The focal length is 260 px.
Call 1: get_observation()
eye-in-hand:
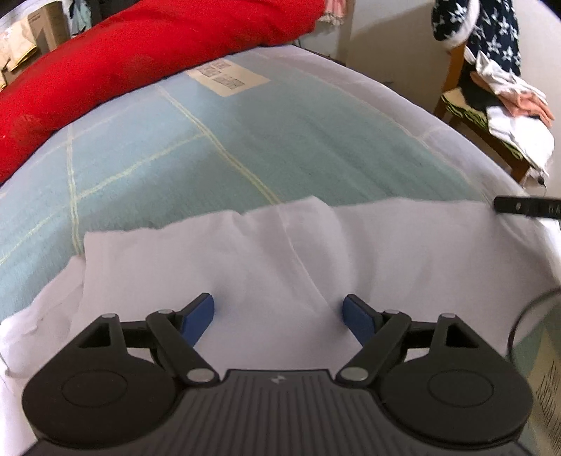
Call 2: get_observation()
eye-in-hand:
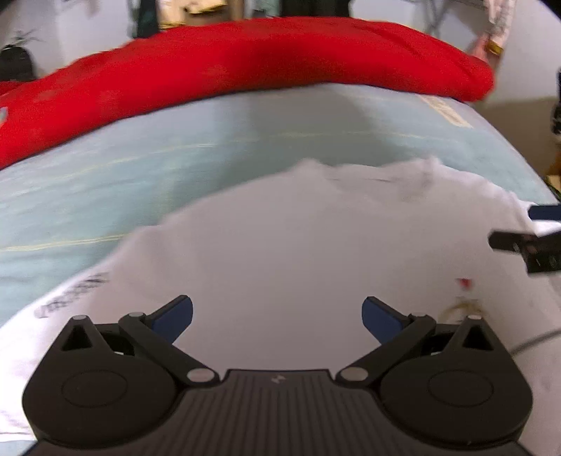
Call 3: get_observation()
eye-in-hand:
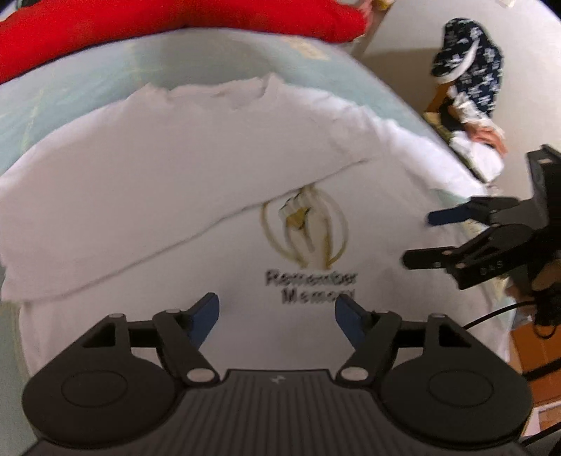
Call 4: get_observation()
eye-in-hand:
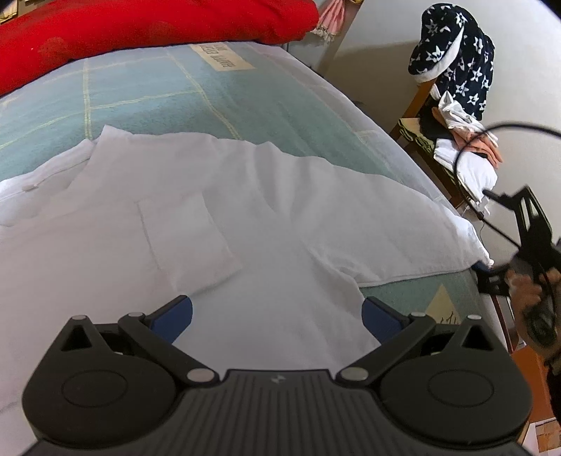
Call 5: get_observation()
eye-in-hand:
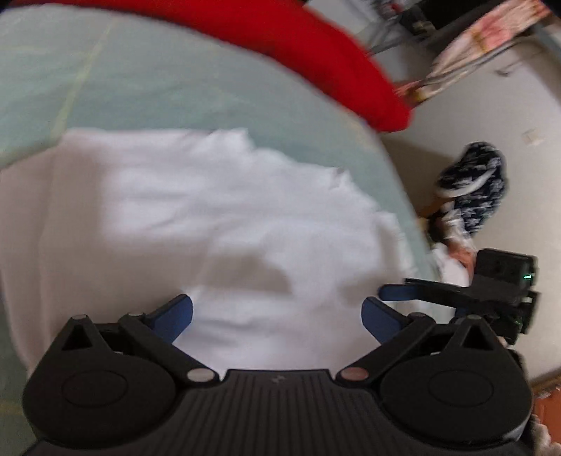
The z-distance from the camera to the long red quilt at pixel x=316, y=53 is 41.9 cm.
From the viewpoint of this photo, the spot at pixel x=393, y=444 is 3.7 cm away.
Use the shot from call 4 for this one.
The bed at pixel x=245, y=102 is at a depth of 31.5 cm.
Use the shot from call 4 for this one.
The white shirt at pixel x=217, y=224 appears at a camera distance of 19.1 cm.
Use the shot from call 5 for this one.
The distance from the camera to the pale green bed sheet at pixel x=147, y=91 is 18.6 cm.
